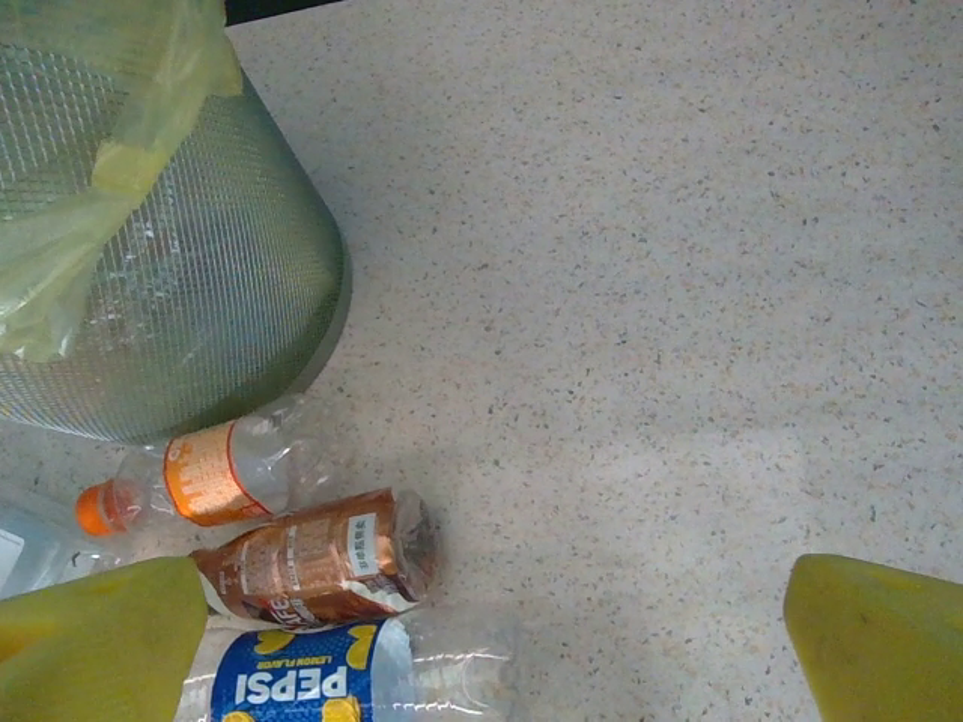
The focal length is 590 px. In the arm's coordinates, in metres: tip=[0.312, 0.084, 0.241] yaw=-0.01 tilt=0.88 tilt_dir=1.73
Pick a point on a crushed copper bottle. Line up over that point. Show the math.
Crushed copper bottle: at (355, 557)
Going straight down, the gripper lands at: (578, 607)
Gap right in the image ≈ -0.096 m
Gap up in the image ≈ 0.021 m
Image right, in the arm's axes = (cos(yaw), sin(yaw)) = (cos(-0.01), sin(-0.01)) = (1.000, -0.010)
Image up, in the arm's axes = (-sin(yaw), cos(yaw)) = (0.010, 1.000)
Move = gap right × image right + gap up × image up = -0.096 × (1.000, -0.010) + 0.021 × (0.010, 1.000) = (-0.096, 0.022) m
Goal = tip + move = (0.312, 0.084) + (-0.096, 0.022) = (0.216, 0.106) m
Distance to move = √((-0.096)² + 0.022²) = 0.098 m
Lined up before the move (within 0.02 m)? 0.098 ≥ 0.02, so no
